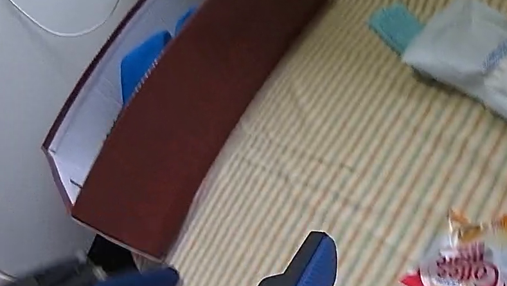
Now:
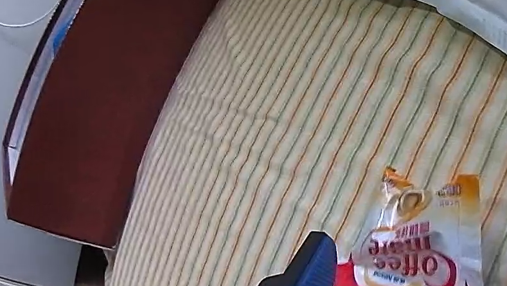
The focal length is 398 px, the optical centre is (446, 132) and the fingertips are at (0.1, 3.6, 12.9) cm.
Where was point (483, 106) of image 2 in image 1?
out of view
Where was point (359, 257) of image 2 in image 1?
[426, 269]
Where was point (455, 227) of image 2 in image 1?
[500, 248]
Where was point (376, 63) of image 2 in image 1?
[436, 136]
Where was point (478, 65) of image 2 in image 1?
out of view
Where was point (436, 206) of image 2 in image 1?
[490, 233]
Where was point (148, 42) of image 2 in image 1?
[221, 87]
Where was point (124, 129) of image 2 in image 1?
[190, 157]
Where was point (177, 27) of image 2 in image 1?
[242, 77]
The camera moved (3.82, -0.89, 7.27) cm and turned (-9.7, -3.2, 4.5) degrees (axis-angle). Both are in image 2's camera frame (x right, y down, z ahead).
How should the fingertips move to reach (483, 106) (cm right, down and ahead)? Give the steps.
Match in image 1: out of view, so can't triangulate
Depth ~ 15.6 cm
Right of the camera = (x - centre x) * depth / focal length = (483 - 446) * 15.6 / 398 = 1.5 cm
Down from the camera = (y - centre y) * depth / focal length = (106 - 132) * 15.6 / 398 = -1.0 cm
From the fingertips = (right, down, depth) - fingertips = (1.5, -1.0, 15.6) - (0.1, 3.6, 12.9) = (1.4, -4.6, 2.7) cm
Between the fingers? no
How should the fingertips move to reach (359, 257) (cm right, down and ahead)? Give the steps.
Match in image 1: (426, 269)
Lens distortion: small
With the camera's turn undone = (426, 269) rotated by (9.7, 3.2, -4.5) degrees = (456, 197)
Parallax in x = 456 - 359 = 97 px
Pixels from centre = 456 - 446 = 10 px
Depth = (focal length * move right - pixels from centre * move ahead) / parallax = (398 * 3.82 - 10 * 7.27) / 97 = (1520.36 - 72.7) / 97 = 1447.66 / 97 = 14.9 cm
Right of the camera ~ -3.5 cm
Down from the camera ~ 4.9 cm
From the fingertips = (right, down, depth) - fingertips = (-3.5, 4.9, 14.9) - (0.1, 3.6, 12.9) = (-3.6, 1.3, 2.0) cm
Between the fingers? no
